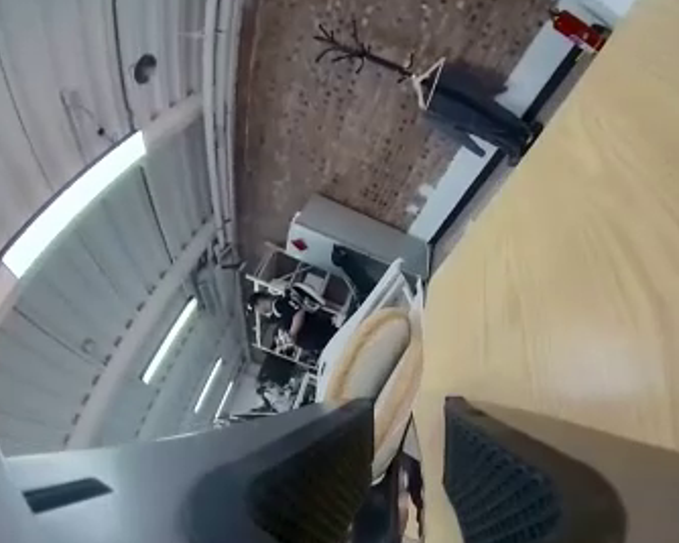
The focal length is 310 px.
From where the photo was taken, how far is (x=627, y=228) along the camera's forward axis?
15.5cm

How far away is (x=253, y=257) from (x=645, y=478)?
5.11 m

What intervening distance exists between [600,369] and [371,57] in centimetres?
231.4

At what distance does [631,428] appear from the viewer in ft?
0.36

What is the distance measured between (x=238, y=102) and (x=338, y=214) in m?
1.54

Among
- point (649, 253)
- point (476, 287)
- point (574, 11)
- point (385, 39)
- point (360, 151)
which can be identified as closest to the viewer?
point (649, 253)

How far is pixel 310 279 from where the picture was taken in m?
4.42

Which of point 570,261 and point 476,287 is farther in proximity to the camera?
point 476,287

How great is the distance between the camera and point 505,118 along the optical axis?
1832mm

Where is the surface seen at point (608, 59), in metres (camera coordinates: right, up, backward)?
(0.285, 0.234, -0.209)

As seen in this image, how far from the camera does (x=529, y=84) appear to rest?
5.713 ft

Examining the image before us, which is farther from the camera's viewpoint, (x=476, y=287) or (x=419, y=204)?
(x=419, y=204)

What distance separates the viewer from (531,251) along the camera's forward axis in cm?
27.9

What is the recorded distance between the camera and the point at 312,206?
127.58 inches

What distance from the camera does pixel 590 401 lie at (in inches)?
5.65

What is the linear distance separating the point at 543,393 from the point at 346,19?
263.0cm

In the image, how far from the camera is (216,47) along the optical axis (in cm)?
210.8

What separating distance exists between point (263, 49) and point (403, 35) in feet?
4.07

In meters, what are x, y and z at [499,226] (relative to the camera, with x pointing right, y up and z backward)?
(0.220, 0.061, -0.384)

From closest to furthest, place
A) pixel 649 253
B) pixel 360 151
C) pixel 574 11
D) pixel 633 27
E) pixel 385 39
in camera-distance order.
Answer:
pixel 649 253 → pixel 633 27 → pixel 574 11 → pixel 385 39 → pixel 360 151

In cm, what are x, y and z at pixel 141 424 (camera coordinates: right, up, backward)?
(-313.7, -234.9, -431.8)

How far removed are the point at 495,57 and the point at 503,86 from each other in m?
0.23
